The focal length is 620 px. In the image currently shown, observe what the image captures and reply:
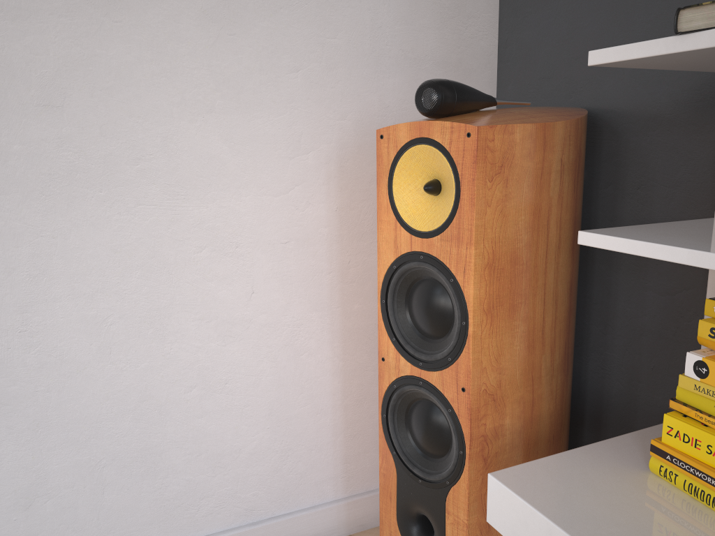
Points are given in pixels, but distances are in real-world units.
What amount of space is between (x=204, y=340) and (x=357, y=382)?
15.8 inches

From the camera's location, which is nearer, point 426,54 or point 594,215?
point 594,215

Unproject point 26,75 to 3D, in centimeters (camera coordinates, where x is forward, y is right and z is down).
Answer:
(112, -60, -35)

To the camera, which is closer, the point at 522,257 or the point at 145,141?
the point at 522,257

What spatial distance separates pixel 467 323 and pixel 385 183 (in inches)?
11.8

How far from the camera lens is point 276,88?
51.7 inches

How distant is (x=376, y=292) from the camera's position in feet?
4.93

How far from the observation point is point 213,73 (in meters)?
1.25

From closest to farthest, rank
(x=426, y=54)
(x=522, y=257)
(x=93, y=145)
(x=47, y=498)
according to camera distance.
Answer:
(x=522, y=257) → (x=93, y=145) → (x=47, y=498) → (x=426, y=54)

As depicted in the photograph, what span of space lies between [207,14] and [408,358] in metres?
0.78

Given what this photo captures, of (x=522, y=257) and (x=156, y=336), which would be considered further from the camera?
(x=156, y=336)

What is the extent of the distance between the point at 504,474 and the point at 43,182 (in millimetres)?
962

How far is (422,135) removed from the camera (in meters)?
1.06

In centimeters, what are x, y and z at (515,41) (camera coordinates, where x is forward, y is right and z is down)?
(146, 37, -54)

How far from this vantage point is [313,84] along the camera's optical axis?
53.0 inches

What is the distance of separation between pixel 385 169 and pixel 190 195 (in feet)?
1.38

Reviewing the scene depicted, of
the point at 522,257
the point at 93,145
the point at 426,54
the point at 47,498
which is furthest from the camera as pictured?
the point at 426,54

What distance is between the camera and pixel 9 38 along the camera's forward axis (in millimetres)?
1097

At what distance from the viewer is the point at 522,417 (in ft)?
3.68

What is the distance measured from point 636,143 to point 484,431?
619 millimetres

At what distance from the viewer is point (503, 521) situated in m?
0.89

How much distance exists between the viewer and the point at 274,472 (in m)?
1.47

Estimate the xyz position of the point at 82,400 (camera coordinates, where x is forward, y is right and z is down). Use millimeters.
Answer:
(1258, -560, 270)
